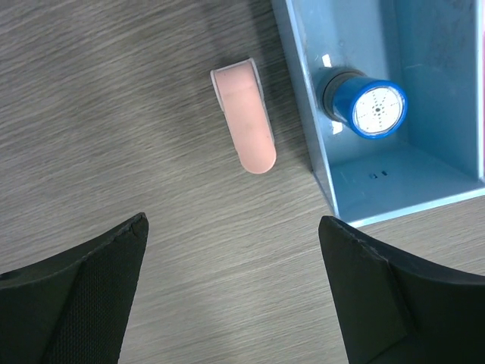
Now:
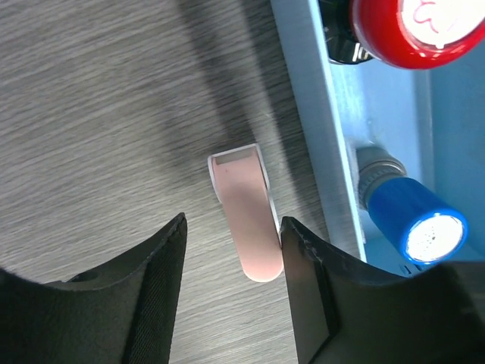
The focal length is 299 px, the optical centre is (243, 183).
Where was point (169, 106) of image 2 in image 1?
[179, 30]
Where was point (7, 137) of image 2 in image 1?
[52, 56]
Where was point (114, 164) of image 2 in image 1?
[134, 82]
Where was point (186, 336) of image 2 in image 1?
[192, 256]
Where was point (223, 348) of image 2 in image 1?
[225, 272]
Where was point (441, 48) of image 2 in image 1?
out of view
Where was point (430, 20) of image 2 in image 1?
out of view
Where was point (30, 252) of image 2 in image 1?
[64, 162]
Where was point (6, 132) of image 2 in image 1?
[51, 51]
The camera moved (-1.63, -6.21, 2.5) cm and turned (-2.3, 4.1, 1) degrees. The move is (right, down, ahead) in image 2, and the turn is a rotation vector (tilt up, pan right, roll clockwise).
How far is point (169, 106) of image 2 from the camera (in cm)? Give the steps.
Same point in image 1: (179, 30)
Lens distortion: small
Without the rotation = (179, 30) rotated by (2.3, -4.1, -1) degrees = (152, 13)
Parallax in y = 13 − 106 = -93 px
Pixels from centre = 13 − 183 = -170 px
Depth = (focal length × move down − pixels from centre × move ahead) / parallax = (299 × (-6.21) − (-170) × 2.5) / (-93) = (-1856.79 − (-425)) / (-93) = -1431.79 / (-93) = 15.4 cm
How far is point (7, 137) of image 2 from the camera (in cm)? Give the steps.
Same point in image 1: (52, 56)
Lens distortion: small
Without the rotation = (52, 56) rotated by (2.3, -4.1, -1) degrees = (14, 38)
Parallax in y = 38 − 137 = -99 px
Pixels from centre = 38 − 183 = -145 px
Depth = (focal length × move down − pixels from centre × move ahead) / parallax = (299 × (-6.21) − (-145) × 2.5) / (-99) = (-1856.79 − (-362.5)) / (-99) = -1494.29 / (-99) = 15.1 cm
